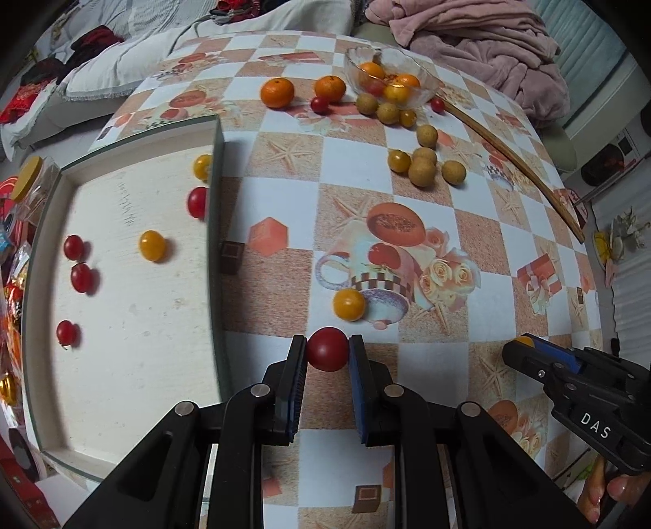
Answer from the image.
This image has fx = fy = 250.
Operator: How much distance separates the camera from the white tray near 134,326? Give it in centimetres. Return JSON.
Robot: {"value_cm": 14.0}
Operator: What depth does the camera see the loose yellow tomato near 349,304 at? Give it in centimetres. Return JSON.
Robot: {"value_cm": 15.9}
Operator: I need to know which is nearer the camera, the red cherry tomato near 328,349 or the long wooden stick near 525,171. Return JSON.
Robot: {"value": "red cherry tomato"}
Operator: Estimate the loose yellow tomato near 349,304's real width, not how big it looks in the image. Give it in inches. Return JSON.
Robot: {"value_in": 0.9}
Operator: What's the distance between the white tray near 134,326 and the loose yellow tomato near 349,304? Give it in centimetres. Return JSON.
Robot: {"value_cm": 15.6}
